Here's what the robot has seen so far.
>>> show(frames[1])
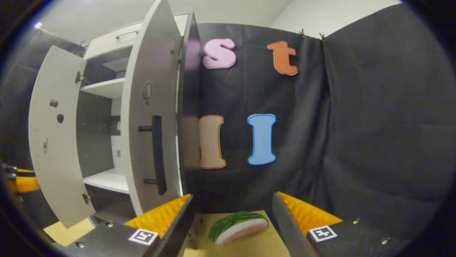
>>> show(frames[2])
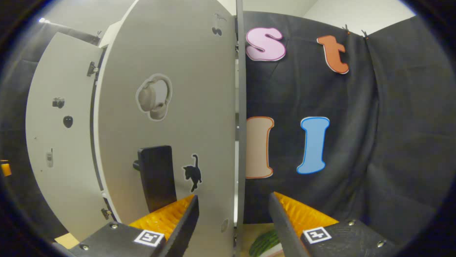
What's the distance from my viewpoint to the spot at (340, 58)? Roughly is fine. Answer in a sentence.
The spot at (340, 58) lies at roughly 60 centimetres from the camera.
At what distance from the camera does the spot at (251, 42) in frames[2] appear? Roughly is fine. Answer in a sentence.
Seen from the camera, the spot at (251, 42) in frames[2] lies at a depth of 65 centimetres.
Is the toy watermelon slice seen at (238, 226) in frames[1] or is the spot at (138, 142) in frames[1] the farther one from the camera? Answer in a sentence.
Comparing the toy watermelon slice seen at (238, 226) in frames[1] with the spot at (138, 142) in frames[1], the object at greater depth is the toy watermelon slice seen at (238, 226) in frames[1].
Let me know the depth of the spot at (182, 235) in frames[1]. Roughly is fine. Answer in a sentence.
As far as I can tell, the spot at (182, 235) in frames[1] is 9 centimetres from the camera.
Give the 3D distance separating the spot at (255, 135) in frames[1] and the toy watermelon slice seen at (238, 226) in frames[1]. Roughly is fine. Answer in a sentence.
Taking depth into account, the spot at (255, 135) in frames[1] and the toy watermelon slice seen at (238, 226) in frames[1] are 52 centimetres apart.
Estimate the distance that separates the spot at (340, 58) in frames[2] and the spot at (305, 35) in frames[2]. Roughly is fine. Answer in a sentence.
The spot at (305, 35) in frames[2] lies at a distance from the spot at (340, 58) in frames[2] of about 23 centimetres.
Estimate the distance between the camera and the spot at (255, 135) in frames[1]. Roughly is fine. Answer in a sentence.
The spot at (255, 135) in frames[1] appears at a camera distance of 82 centimetres.
